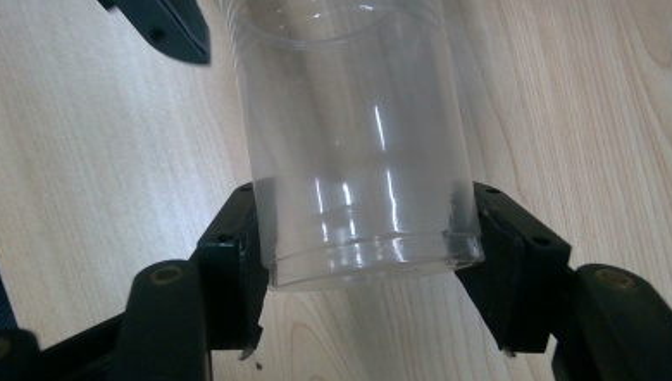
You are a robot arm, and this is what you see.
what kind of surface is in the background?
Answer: a light wood-grain surface
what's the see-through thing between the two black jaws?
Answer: it's a clear plastic cup.
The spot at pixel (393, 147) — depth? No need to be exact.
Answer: Roughly 8cm.
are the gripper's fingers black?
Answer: yes, they're black.
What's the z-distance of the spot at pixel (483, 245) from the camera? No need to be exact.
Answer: Roughly 8cm.
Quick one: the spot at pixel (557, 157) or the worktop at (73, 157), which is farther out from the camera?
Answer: The spot at pixel (557, 157).
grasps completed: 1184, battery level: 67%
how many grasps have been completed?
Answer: 1184 grasps
